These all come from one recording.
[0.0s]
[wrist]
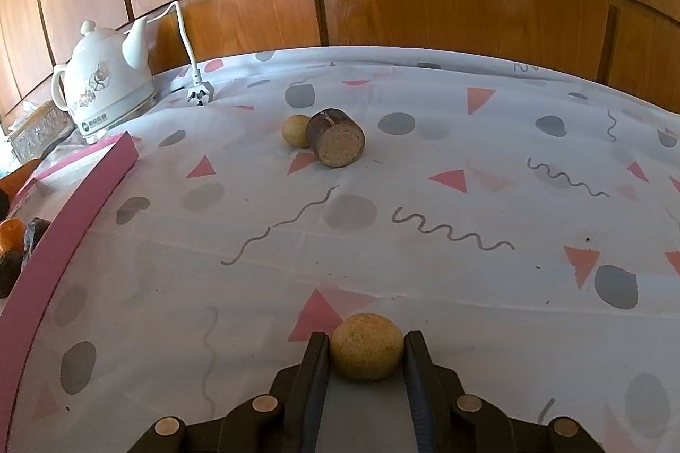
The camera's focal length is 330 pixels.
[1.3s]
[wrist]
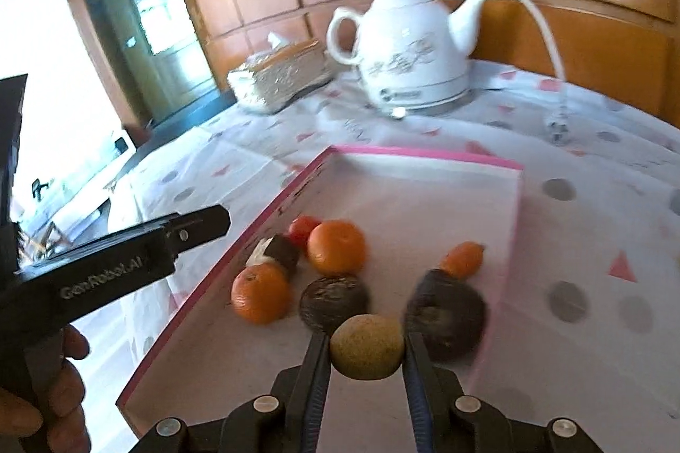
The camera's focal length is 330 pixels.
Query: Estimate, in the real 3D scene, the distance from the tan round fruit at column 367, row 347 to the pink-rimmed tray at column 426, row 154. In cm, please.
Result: roughly 20.9cm
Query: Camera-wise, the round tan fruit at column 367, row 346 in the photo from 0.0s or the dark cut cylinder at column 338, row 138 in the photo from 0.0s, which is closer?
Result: the round tan fruit
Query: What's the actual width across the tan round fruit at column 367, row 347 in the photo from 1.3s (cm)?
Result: roughly 2.6cm
